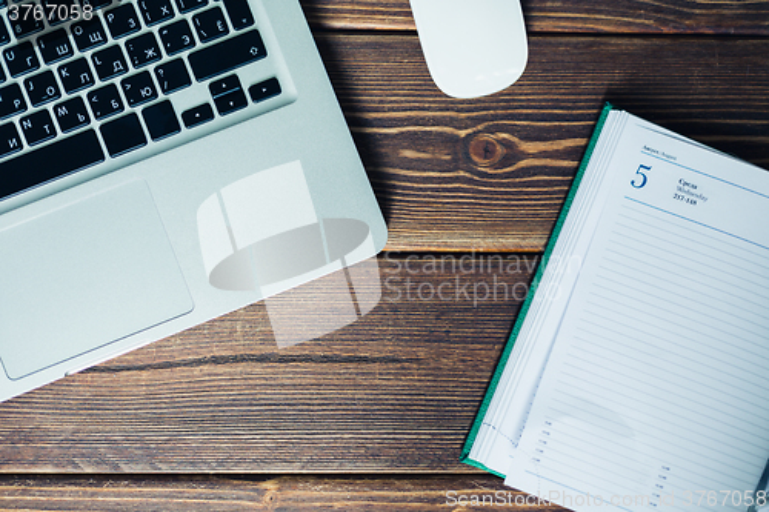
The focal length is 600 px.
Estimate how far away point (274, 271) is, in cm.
31.4
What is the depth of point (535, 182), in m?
0.351
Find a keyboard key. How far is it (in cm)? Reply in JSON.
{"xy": [226, 56], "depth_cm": 29.6}
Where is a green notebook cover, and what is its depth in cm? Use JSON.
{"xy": [531, 297], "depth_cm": 34.7}
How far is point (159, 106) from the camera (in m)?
0.296
